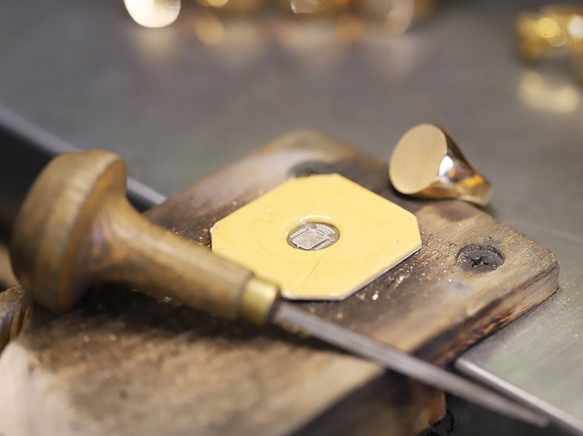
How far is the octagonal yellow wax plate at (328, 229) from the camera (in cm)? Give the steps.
Edges: (210, 239), (421, 239)
True span ≈ 4.5 cm
Apparent span = 421 - 210 = 211 px
Focal length ≈ 2190 px
Distance from the camera = focal length * true span / apparent span = 2190 * 4.5 / 211 = 46.7 cm
